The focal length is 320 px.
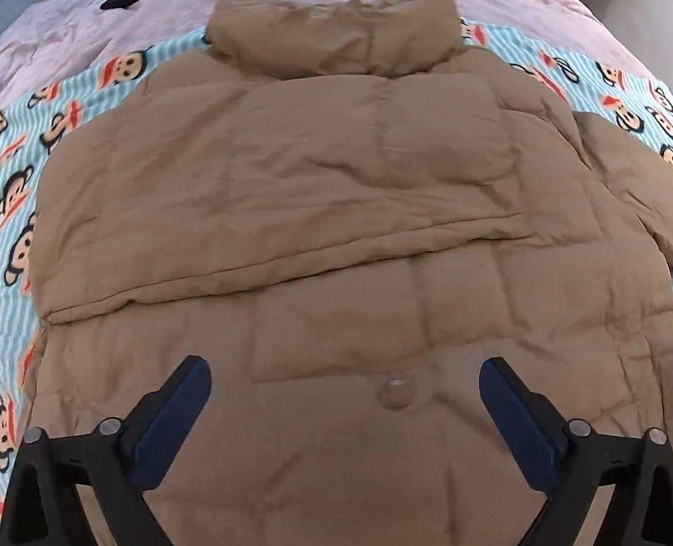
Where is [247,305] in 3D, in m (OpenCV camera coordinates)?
(-0.048, 0.017, 0.169)

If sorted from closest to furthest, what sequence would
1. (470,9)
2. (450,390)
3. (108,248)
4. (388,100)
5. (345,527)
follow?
(345,527) → (450,390) → (108,248) → (388,100) → (470,9)

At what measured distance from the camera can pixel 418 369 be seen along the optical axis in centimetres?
15.2

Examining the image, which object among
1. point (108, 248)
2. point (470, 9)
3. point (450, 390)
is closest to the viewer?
point (450, 390)

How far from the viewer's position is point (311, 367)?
0.499 feet

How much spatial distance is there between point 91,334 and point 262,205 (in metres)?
0.139

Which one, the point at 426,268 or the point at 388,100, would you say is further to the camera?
the point at 388,100

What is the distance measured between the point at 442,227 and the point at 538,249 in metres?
0.068

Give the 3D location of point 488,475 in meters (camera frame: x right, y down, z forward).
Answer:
(0.074, 0.101, 0.123)

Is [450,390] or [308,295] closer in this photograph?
[450,390]

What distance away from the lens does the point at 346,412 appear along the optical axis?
14.2 centimetres

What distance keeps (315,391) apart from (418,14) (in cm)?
30.5

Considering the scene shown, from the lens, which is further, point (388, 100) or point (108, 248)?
point (388, 100)

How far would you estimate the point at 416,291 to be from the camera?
0.553 feet

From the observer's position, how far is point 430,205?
0.615 ft

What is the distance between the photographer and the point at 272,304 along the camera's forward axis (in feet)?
0.552

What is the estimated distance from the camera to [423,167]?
18.8 cm

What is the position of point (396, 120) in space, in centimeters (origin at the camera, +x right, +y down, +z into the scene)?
(4.0, -10.2, 19.5)

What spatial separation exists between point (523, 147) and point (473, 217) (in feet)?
0.297

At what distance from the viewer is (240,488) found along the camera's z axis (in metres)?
0.123

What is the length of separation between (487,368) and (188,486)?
0.149 meters

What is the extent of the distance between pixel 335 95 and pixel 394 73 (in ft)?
0.223

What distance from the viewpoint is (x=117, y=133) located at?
7.31 inches
